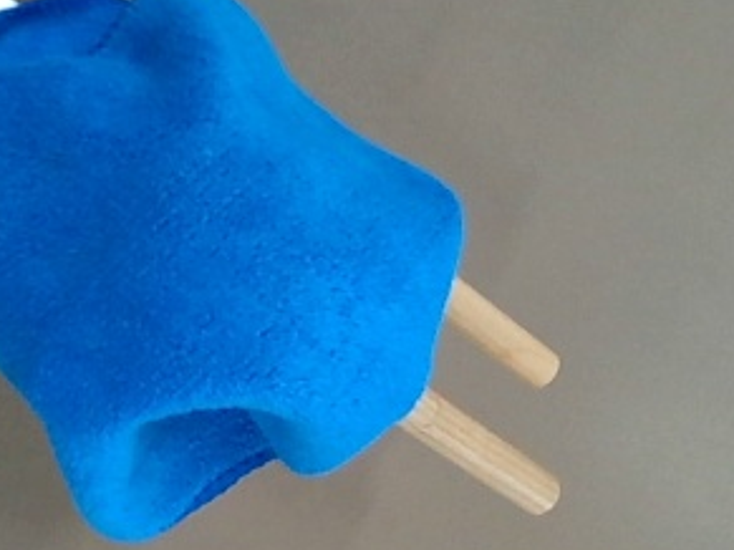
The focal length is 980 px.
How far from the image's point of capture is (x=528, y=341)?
0.350m

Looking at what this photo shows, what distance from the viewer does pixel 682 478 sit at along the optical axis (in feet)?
1.754

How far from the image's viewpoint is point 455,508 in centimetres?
46.6

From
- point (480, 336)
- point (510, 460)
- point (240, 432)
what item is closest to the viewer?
point (240, 432)

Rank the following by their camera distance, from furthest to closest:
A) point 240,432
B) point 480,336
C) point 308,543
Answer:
point 308,543, point 480,336, point 240,432

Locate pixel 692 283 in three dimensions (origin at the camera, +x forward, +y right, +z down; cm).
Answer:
(52.5, 16.2, 0.4)

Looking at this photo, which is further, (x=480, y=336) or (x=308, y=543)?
(x=308, y=543)

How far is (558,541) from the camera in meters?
0.498

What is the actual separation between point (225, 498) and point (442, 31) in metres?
0.223

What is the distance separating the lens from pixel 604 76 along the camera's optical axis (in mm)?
486

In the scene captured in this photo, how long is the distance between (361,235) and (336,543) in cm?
24.0

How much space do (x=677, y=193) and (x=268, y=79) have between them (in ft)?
1.026

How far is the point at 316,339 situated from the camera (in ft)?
0.709

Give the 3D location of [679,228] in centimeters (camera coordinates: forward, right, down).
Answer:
(51.8, 15.4, -2.3)

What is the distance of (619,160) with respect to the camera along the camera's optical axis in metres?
0.495

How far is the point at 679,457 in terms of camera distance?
532 mm

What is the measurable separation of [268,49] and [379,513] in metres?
0.244

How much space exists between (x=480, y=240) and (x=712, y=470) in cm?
19.5

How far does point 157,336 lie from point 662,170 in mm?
368

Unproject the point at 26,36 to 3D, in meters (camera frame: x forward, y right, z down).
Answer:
(0.226, -0.082, -0.058)

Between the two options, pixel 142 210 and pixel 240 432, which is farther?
pixel 240 432

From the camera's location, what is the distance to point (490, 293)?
1.525 ft
